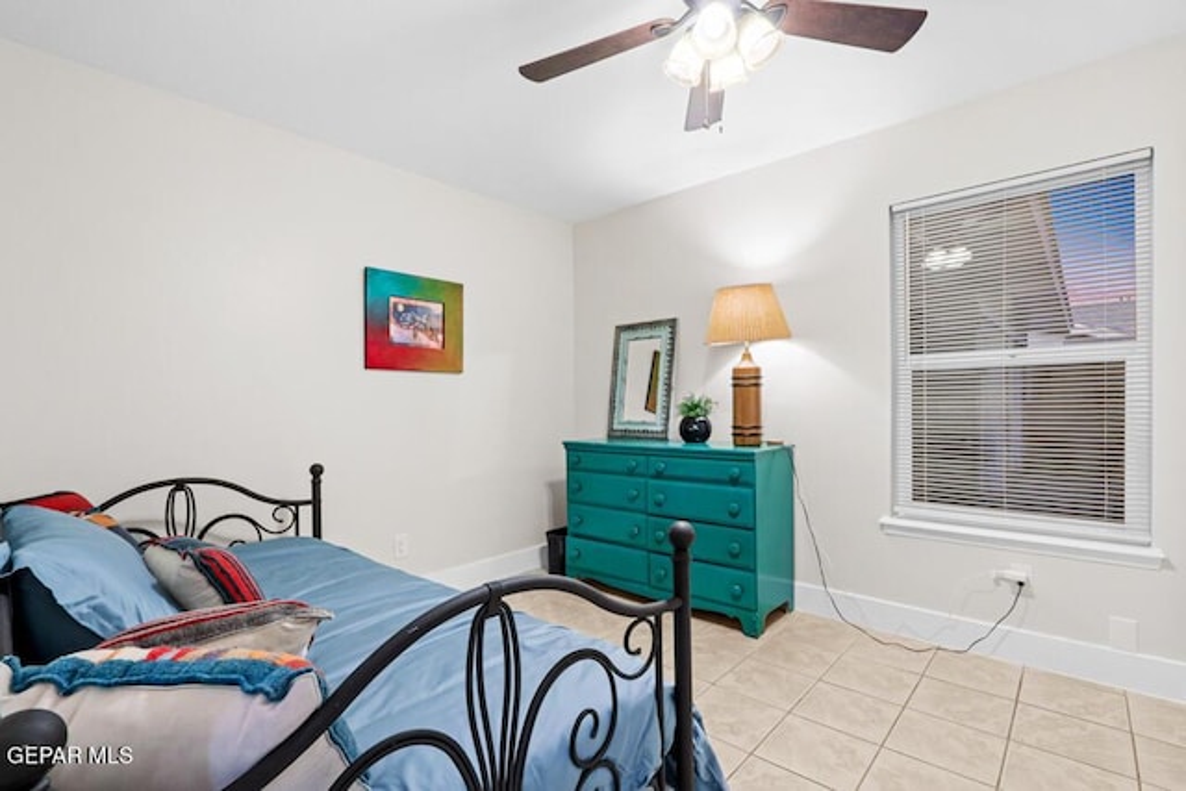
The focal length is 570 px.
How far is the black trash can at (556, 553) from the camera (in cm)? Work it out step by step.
Endpoints: (556, 527), (554, 574)
Actual span ≈ 30.6 cm
Apparent span = √((556 - 554)² + (574 - 527)²) = 47 px
Distance = focal length × actual span / apparent span = 570 × 30.6 / 47 = 371.1 cm
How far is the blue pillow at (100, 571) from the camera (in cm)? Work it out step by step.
Endpoints: (10, 507), (153, 620)
Actual span ≈ 37.9 cm
Apparent span = √((153 - 10)² + (620 - 507)²) = 182 px
Distance = focal length × actual span / apparent span = 570 × 37.9 / 182 = 118.7 cm
